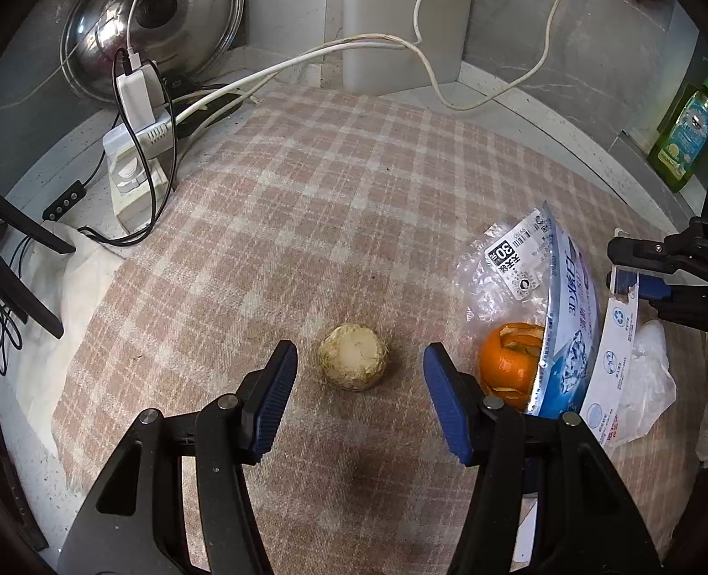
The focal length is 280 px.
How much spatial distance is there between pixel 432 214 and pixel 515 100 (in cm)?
37.9

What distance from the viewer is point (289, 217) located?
0.188 m

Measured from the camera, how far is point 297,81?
308 mm

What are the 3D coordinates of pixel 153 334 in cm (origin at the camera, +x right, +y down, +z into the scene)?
(-12.2, 3.0, 13.8)

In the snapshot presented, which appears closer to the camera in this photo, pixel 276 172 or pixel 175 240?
pixel 175 240

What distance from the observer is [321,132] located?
241mm

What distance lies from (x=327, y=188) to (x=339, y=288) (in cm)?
8.6

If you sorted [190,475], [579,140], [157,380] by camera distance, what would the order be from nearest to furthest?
[190,475] < [157,380] < [579,140]

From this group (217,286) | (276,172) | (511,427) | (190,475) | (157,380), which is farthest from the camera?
(276,172)

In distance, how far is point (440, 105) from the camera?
32.7cm

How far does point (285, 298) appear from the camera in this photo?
0.521 feet

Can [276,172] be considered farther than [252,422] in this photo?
Yes

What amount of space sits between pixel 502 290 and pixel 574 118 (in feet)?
1.371

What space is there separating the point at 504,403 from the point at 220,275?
0.534 feet

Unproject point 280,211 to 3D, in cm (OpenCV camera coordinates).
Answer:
(-5.3, -5.4, 19.0)

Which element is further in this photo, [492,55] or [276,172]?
[492,55]

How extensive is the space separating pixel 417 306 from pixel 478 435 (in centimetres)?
10.4

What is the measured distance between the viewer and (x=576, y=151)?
32.0 cm

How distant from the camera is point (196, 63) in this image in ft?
0.924

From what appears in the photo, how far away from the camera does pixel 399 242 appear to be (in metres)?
0.185

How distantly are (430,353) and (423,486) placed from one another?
7.6 cm

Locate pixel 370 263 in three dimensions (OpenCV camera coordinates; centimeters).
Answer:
(1.0, -1.5, 17.5)

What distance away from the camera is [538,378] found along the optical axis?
4.01 inches
